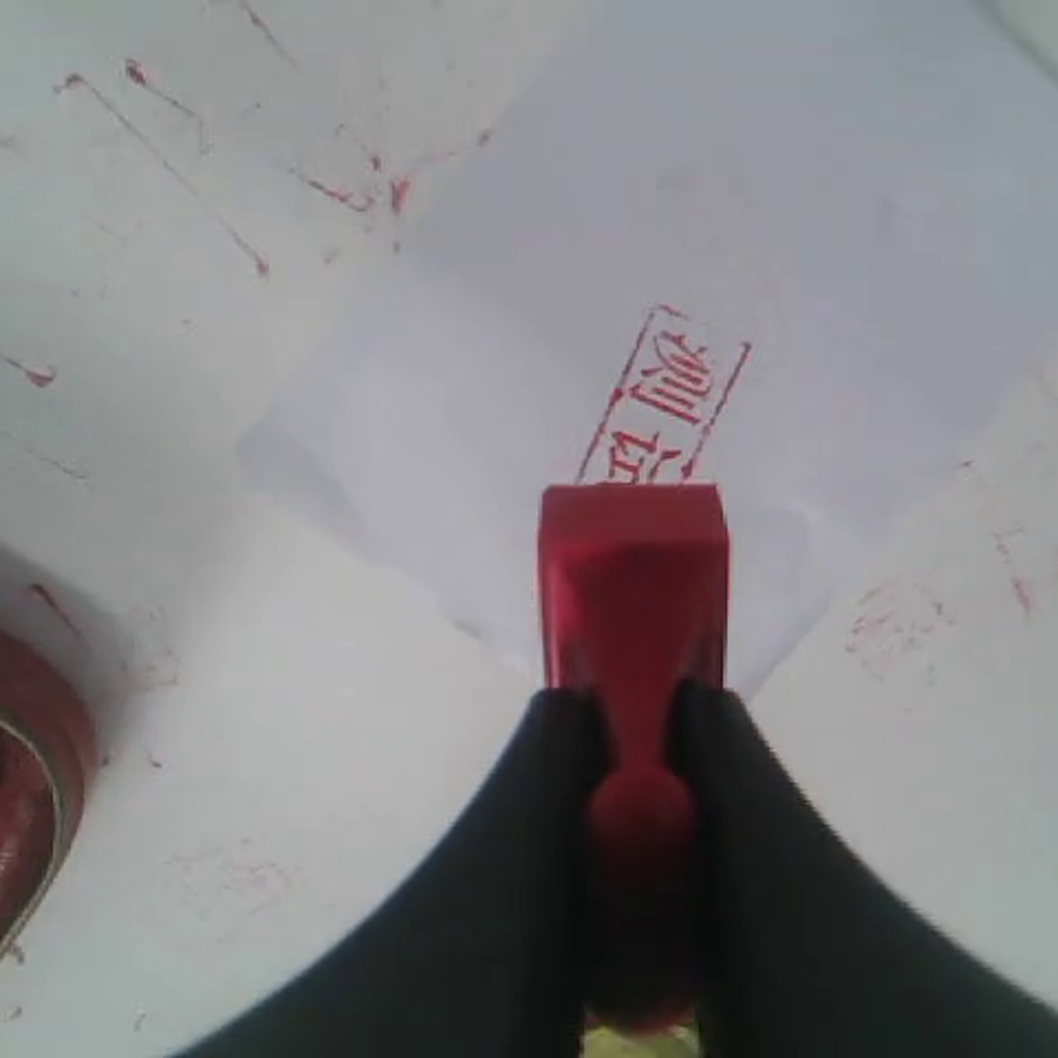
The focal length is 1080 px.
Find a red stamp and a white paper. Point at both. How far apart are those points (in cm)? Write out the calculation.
Red stamp: pixel (682, 369), depth ≈ 19.6 cm
White paper: pixel (845, 210), depth ≈ 19.3 cm
Offset across the image ≈ 4.0 cm
Depth offset = 19.6 - 19.3 = 0.3 cm
Total distance = √(offset across the image² + depth offset²) = √(4.0² + 0.3²) = 4.0 cm
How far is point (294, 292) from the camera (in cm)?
18.2
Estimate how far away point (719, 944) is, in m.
0.085
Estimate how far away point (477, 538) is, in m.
0.198
